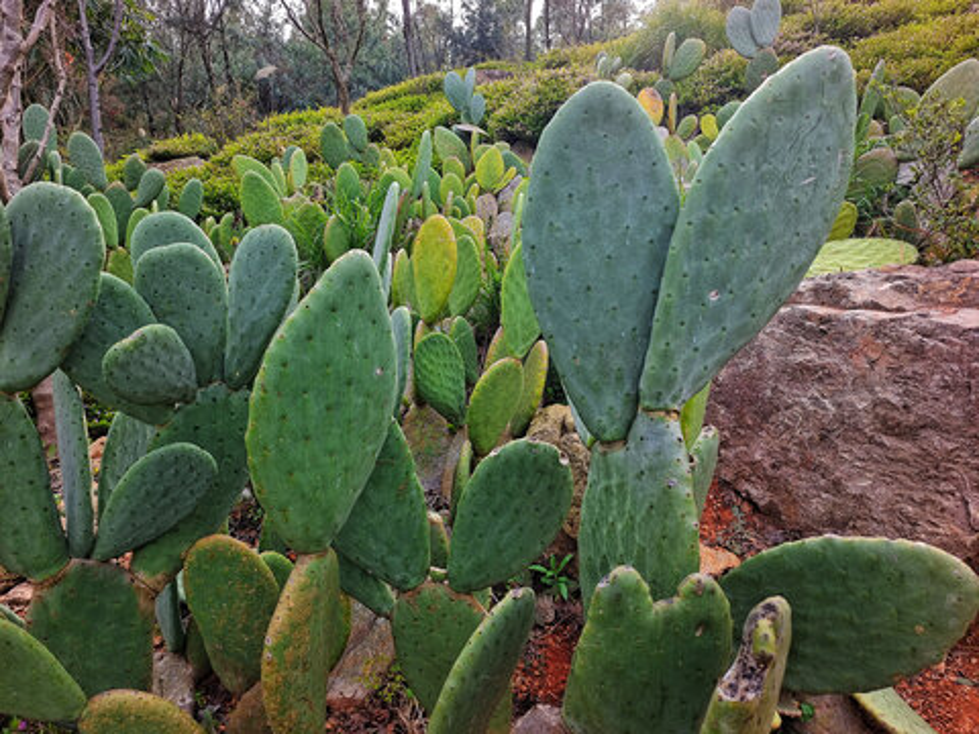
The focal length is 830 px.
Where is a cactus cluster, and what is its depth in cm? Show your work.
Location: (464, 96)
Edges: (451, 72), (478, 123)
Apparent span = sqrt((478 - 451)**2 + (123 - 72)**2) = 58 px
True span ~ 27.2 cm
Distance from the camera = focal length * true span / apparent span = 830 * 27.2 / 58 = 389.2 cm
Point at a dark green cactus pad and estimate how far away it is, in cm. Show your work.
Location: (600, 245)
Edges: (600, 82), (600, 437)
Apparent span = 437 - 82 = 355 px
True span ~ 34.3 cm
Distance from the camera = focal length * true span / apparent span = 830 * 34.3 / 355 = 80.2 cm
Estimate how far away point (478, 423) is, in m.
1.242
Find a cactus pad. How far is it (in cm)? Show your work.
Location: (751, 223)
Edges: (657, 406), (841, 51)
Apparent span = sqrt((841 - 657)**2 + (406 - 51)**2) = 400 px
True span ~ 37.1 cm
Distance from the camera = focal length * true span / apparent span = 830 * 37.1 / 400 = 77.0 cm
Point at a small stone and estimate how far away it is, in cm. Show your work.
Location: (362, 661)
Edges: (343, 708), (378, 616)
Apparent span = sqrt((378 - 343)**2 + (708 - 616)**2) = 98 px
True span ~ 13.1 cm
Distance from the camera = focal length * true span / apparent span = 830 * 13.1 / 98 = 110.9 cm
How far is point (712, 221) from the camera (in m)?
0.762
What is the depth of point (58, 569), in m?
0.846
